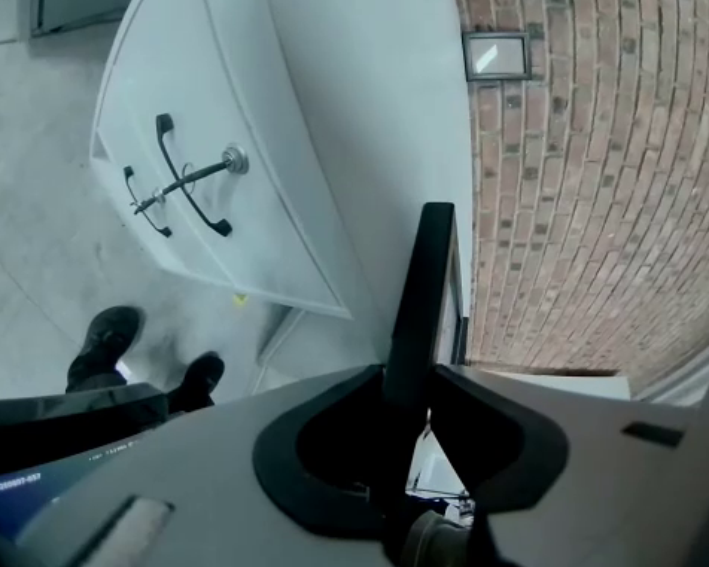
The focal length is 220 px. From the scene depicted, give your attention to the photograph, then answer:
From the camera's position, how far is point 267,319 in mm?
918

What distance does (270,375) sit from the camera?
90.1cm

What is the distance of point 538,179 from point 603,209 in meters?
0.244

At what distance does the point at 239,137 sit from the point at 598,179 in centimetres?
77.2

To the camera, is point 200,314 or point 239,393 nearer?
point 200,314

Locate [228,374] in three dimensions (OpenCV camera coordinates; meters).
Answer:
(-0.460, 0.330, 0.780)

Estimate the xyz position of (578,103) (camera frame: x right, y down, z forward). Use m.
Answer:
(0.497, -0.412, 0.252)

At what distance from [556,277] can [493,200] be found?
43.2 centimetres

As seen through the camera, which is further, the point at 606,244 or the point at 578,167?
the point at 606,244

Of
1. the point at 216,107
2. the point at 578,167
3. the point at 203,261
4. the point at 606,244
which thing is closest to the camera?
the point at 216,107

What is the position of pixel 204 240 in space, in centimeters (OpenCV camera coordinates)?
(-18.0, -4.7, 25.2)

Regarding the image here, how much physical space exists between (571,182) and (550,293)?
0.506 meters

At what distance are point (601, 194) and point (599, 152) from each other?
131 mm

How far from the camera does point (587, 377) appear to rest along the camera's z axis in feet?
3.139

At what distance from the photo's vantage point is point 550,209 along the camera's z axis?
0.481m

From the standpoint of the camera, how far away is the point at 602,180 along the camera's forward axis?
0.337m

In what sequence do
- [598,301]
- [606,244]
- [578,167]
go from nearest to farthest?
[578,167] → [606,244] → [598,301]

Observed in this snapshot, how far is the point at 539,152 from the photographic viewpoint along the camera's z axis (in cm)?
38.9

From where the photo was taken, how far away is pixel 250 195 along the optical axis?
0.149 metres

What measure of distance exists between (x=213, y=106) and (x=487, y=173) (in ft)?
2.093

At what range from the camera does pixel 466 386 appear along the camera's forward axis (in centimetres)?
7.9

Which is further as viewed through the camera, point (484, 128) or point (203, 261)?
point (484, 128)

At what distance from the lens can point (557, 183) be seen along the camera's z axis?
41.9cm
